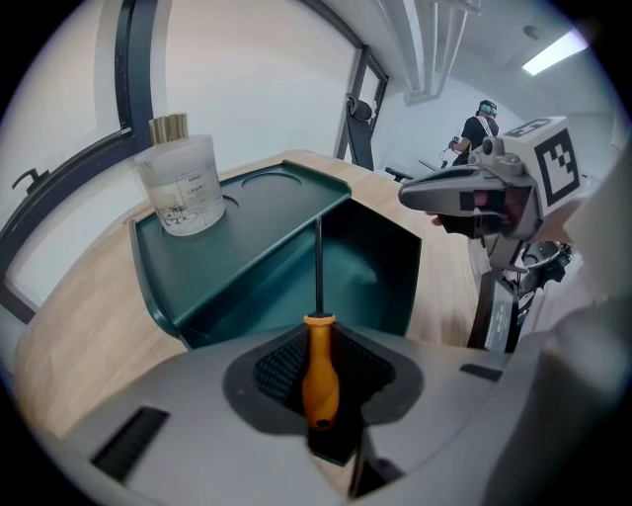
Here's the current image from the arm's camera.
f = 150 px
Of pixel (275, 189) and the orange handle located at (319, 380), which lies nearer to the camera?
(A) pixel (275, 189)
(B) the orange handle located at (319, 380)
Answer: B
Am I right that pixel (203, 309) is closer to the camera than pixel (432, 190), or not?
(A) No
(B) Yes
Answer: B
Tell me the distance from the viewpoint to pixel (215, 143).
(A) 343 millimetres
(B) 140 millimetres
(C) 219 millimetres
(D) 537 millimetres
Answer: D
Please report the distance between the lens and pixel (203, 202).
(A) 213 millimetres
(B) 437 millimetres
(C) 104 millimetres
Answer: C
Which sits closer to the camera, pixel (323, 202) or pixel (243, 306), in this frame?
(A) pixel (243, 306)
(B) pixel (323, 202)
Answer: A
